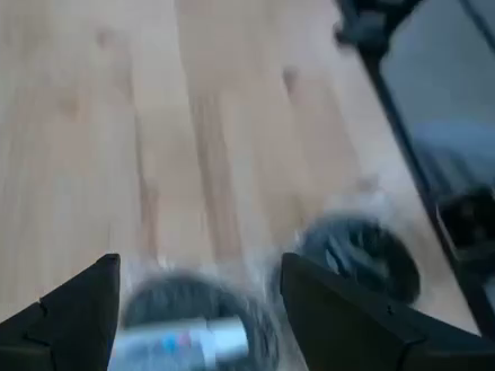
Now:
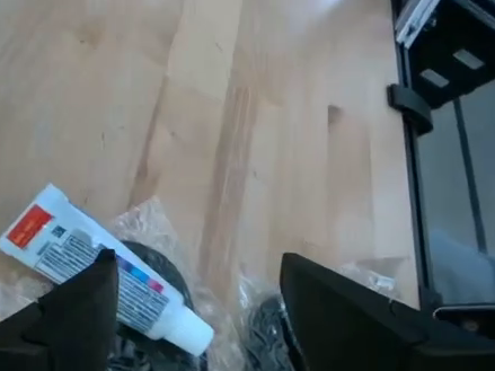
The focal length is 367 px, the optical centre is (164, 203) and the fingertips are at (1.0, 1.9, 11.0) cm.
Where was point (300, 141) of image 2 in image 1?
[266, 114]
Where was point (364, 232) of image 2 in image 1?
[347, 162]
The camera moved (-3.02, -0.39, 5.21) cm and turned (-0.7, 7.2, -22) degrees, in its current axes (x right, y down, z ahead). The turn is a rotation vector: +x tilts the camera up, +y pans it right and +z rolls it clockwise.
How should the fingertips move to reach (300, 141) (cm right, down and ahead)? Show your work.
Same point in image 1: (266, 114)
Lens distortion: small
Corrected for the turn = (266, 114) rotated by (0.7, -7.2, 22) degrees = (245, 147)
Disparity in x = 245 - 300 = -55 px
Pixels from centre = 245 - 164 = 81 px
Depth = (focal length * move right - pixels from centre * move ahead) / disparity = (367 * (-3.02) - 81 * 5.21) / (-55) = (-1108.34 - 422.01) / (-55) = -1530.35 / (-55) = 27.8 cm
Right of the camera = (x - centre x) * depth / focal length = (300 - 164) * 27.8 / 367 = 10.3 cm
Down from the camera = (y - centre y) * depth / focal length = (141 - 203) * 27.8 / 367 = -4.7 cm
From the fingertips = (right, down, depth) - fingertips = (10.3, -4.7, 27.8) - (1.0, 1.9, 11.0) = (9.3, -6.6, 16.8) cm
Is that point where the fingertips would close? no
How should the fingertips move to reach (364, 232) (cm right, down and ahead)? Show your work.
Same point in image 1: (347, 162)
Lens distortion: small
Corrected for the turn = (347, 162) rotated by (0.7, -7.2, 22) degrees = (296, 219)
Disparity in x = 296 - 364 = -68 px
Pixels from centre = 296 - 164 = 132 px
Depth = (focal length * move right - pixels from centre * move ahead) / disparity = (367 * (-3.02) - 132 * 5.21) / (-68) = (-1108.34 - 687.72) / (-68) = -1796.06 / (-68) = 26.4 cm
Right of the camera: about 14.5 cm
Down from the camera: about 2.2 cm
From the fingertips = (right, down, depth) - fingertips = (14.5, 2.2, 26.4) - (1.0, 1.9, 11.0) = (13.5, 0.3, 15.4) cm
Is that point where the fingertips would close? no
